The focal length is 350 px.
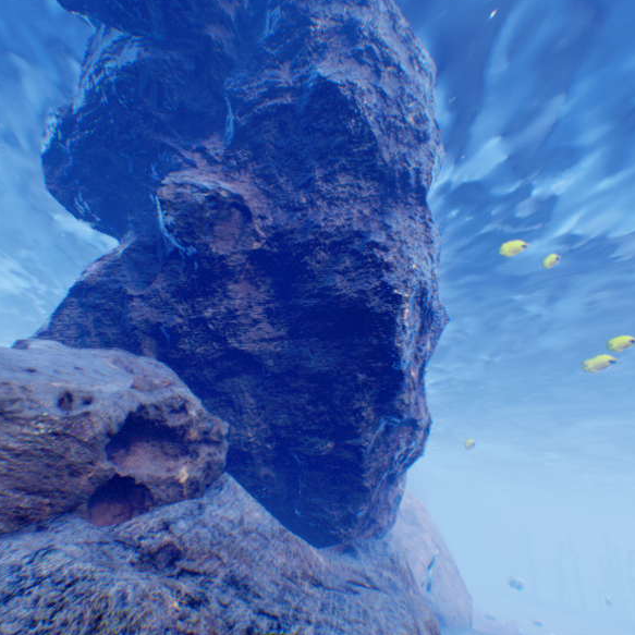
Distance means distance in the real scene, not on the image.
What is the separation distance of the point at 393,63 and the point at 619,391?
22.4 m

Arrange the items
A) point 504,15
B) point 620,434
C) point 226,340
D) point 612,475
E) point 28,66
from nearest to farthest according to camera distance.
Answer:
1. point 226,340
2. point 504,15
3. point 28,66
4. point 620,434
5. point 612,475

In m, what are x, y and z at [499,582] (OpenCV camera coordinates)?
(31.47, 45.97, 61.64)

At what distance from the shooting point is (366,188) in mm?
5745

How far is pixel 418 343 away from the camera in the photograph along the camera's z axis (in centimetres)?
604

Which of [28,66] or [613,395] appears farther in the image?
[613,395]

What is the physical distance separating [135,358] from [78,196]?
370 centimetres

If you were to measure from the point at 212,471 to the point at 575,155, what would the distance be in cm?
1082

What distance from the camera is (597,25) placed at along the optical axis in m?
6.69

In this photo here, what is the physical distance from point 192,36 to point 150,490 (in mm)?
6598

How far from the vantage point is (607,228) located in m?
10.6

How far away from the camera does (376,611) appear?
3.31m

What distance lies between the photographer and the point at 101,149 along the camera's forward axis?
5873 mm

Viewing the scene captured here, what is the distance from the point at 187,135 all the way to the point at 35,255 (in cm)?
1609

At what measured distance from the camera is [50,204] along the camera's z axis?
13.4 metres

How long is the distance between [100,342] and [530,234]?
39.7 ft

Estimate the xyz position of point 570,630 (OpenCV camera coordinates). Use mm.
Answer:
(18983, 23552, 26906)

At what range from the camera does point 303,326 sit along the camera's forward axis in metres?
5.57

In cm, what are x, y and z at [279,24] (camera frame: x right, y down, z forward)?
(-62, -470, 555)

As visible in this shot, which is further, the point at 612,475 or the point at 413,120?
the point at 612,475

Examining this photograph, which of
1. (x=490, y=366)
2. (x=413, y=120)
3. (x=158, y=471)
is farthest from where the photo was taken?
(x=490, y=366)

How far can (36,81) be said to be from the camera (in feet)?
30.1

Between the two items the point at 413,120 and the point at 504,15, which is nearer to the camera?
the point at 413,120
